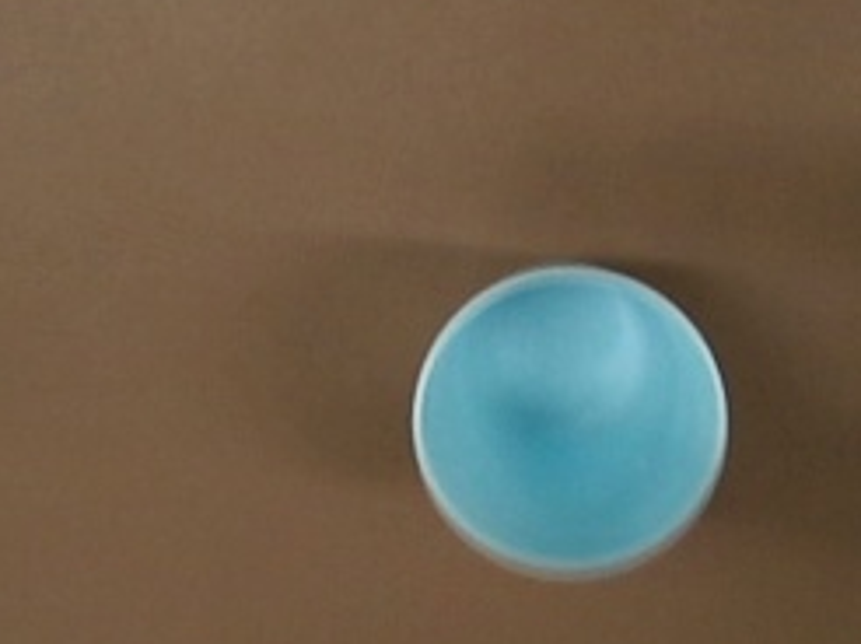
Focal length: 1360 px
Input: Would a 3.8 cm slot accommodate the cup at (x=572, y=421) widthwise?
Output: No.
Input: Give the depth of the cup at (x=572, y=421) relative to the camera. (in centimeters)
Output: 40.1 cm from the camera.
